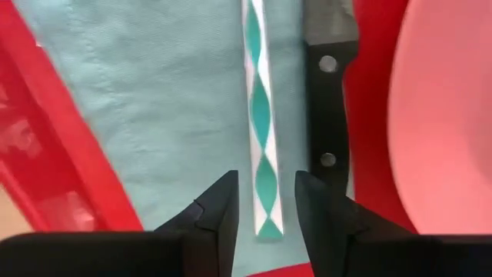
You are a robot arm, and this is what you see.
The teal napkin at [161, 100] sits 6.4 centimetres from the gripper's fingertips.
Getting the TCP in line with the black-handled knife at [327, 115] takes 2.4 centimetres right and 2.9 centimetres up.
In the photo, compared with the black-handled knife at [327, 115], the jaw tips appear lower.
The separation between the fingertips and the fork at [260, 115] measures 3.1 centimetres.
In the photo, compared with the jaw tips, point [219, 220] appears lower.
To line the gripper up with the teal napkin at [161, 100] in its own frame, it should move 5.1 centimetres left and 3.3 centimetres up.
